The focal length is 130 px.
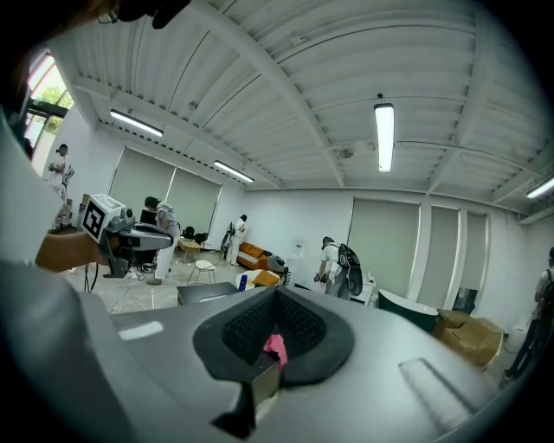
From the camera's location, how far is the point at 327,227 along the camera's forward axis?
3284 millimetres

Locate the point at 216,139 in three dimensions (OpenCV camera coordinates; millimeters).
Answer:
(-1270, -1762, 2427)

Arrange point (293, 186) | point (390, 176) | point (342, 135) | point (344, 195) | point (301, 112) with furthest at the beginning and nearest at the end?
point (293, 186), point (344, 195), point (390, 176), point (342, 135), point (301, 112)

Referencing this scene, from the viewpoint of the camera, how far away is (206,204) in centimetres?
456.4

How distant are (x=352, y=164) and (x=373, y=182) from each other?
761 millimetres

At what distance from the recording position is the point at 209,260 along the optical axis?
3.752m

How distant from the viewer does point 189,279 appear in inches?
89.13

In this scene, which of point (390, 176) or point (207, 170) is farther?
point (207, 170)

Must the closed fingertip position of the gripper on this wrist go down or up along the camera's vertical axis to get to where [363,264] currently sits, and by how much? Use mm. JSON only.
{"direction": "down", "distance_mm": 973}

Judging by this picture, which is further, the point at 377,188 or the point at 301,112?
the point at 377,188

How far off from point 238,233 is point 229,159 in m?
2.189

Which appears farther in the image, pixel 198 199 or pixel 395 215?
pixel 198 199

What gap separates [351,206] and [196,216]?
4969mm

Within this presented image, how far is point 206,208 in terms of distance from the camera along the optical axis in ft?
15.035

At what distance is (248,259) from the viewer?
12.926ft

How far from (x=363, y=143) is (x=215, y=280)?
371.6cm

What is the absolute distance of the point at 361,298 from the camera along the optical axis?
6.624ft

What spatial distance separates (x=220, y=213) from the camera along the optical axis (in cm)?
490.3

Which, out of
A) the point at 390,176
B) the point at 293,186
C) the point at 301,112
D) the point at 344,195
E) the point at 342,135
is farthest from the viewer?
the point at 293,186

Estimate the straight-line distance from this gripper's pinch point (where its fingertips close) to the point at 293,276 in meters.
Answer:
3.533

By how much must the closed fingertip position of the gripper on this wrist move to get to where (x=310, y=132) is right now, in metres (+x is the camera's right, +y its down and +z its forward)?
(0.485, -1.271, 1.467)

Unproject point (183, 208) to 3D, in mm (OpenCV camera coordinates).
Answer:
(-3200, -450, 3974)

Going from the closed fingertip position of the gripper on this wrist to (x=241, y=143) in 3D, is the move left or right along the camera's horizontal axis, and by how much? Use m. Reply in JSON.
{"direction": "left", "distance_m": 0.731}

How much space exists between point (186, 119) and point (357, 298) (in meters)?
4.750

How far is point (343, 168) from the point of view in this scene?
2567 mm

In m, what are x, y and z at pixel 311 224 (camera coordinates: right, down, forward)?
(0.992, 0.097, 3.575)

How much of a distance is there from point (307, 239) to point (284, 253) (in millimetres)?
851
